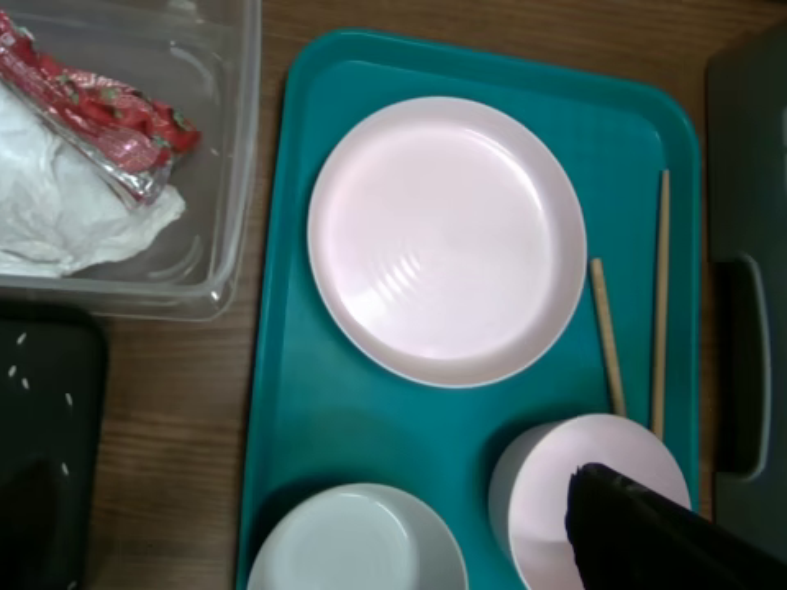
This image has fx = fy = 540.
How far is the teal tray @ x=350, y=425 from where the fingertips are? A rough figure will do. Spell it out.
twenty-four centimetres

